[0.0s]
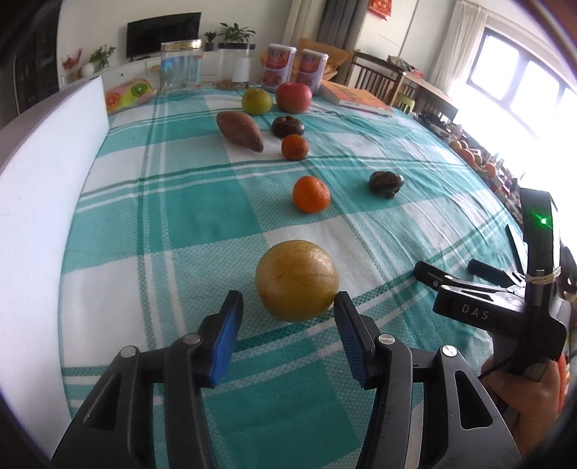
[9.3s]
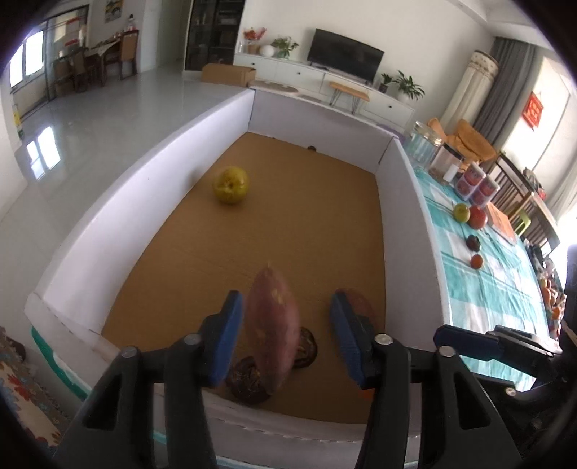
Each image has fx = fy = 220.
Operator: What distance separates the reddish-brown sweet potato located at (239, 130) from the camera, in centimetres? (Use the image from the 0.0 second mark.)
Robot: 23.4 cm, roughly.
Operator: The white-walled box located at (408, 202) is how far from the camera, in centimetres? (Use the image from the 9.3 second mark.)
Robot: About 25.9 cm.
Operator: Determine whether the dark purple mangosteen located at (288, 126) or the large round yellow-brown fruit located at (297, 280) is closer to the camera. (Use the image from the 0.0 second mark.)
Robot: It looks like the large round yellow-brown fruit is nearer.
